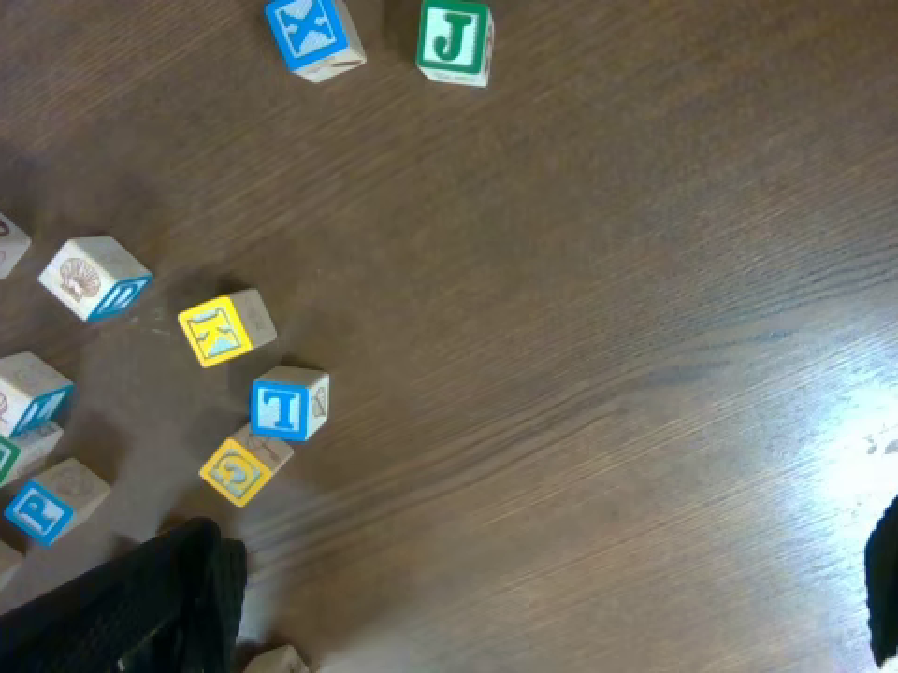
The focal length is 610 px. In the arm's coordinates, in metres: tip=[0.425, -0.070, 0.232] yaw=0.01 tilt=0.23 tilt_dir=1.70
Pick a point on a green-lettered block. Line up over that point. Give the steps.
Green-lettered block: at (457, 38)
Spot straight below the gripper: (539, 313)
Error right in the picture ≈ -0.039 m
Error up in the picture ≈ 0.131 m
Picture right, in the arm's axes = (cos(yaw), sin(yaw)) = (cos(0.01), sin(0.01)) = (1.000, 0.010)
Picture up, in the arm's axes = (-sin(yaw), cos(yaw)) = (-0.010, 1.000)
Move = error right × picture right + error up × picture up = -0.039 × (1.000, 0.010) + 0.131 × (-0.010, 1.000) = (-0.040, 0.131) m
Goal = tip + move = (0.425, -0.070) + (-0.040, 0.131) = (0.385, 0.061) m
Length of the move = √((-0.040)² + 0.131²) = 0.137 m
Lined up to begin with (within 0.02 m)? 0.137 ≥ 0.02, so no
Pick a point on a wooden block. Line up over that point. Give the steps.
Wooden block: at (94, 277)
Spot straight below the gripper: (539, 313)
Error right in the picture ≈ -0.225 m
Error up in the picture ≈ 0.020 m
Picture right, in the arm's axes = (cos(yaw), sin(yaw)) = (cos(0.01), sin(0.01)) = (1.000, 0.010)
Picture up, in the arm's axes = (-sin(yaw), cos(yaw)) = (-0.010, 1.000)
Move = error right × picture right + error up × picture up = -0.225 × (1.000, 0.010) + 0.020 × (-0.010, 1.000) = (-0.225, 0.018) m
Goal = tip + move = (0.425, -0.070) + (-0.225, 0.018) = (0.200, -0.052) m
Length of the move = √((-0.225)² + 0.018²) = 0.226 m
Lined up to begin with (within 0.02 m)? 0.226 ≥ 0.02, so no
